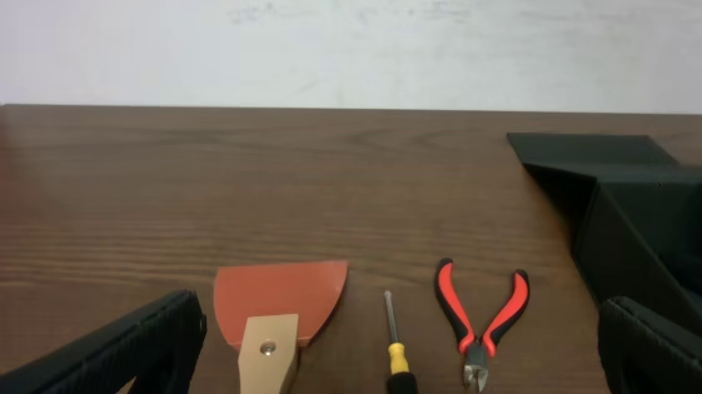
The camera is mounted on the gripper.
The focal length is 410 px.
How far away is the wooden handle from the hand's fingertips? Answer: approx. 20.0 centimetres
